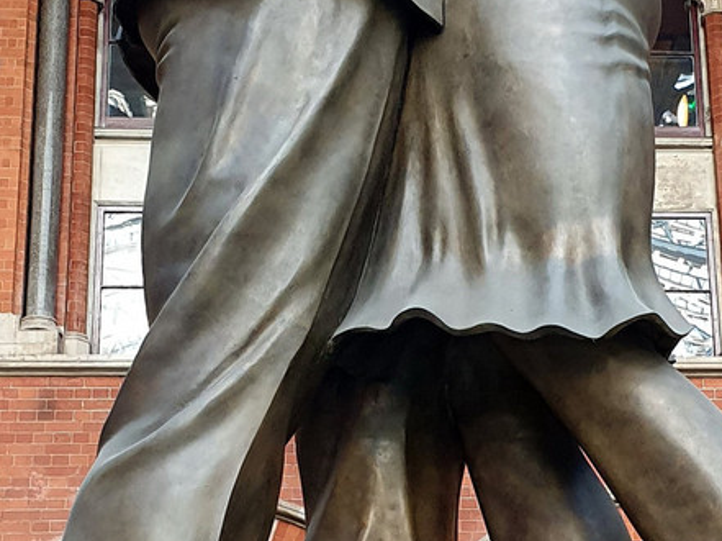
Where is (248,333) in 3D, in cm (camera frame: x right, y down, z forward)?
(-11, 6, 192)

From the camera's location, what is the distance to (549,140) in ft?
6.61

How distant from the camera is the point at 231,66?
204cm

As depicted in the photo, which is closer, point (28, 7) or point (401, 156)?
point (401, 156)

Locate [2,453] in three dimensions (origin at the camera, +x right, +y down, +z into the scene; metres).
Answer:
(-1.77, 0.90, 9.73)

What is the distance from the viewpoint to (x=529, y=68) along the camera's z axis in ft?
6.74

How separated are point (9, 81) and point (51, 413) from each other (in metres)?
1.91

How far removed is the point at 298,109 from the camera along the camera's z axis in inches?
79.0

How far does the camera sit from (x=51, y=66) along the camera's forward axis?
10766mm

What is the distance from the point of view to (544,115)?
2.03 m

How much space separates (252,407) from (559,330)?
31 cm

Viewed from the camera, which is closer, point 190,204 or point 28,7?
point 190,204

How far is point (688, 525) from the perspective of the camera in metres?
1.89

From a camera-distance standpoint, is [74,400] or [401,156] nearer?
[401,156]

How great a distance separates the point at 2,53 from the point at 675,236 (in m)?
3.81

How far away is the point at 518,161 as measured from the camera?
2025mm

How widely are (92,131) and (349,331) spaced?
8989 mm

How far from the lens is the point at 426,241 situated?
2082 mm

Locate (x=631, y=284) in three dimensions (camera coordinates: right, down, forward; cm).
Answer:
(27, 1, 196)

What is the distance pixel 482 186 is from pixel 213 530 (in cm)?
48

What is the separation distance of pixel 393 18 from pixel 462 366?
390 millimetres
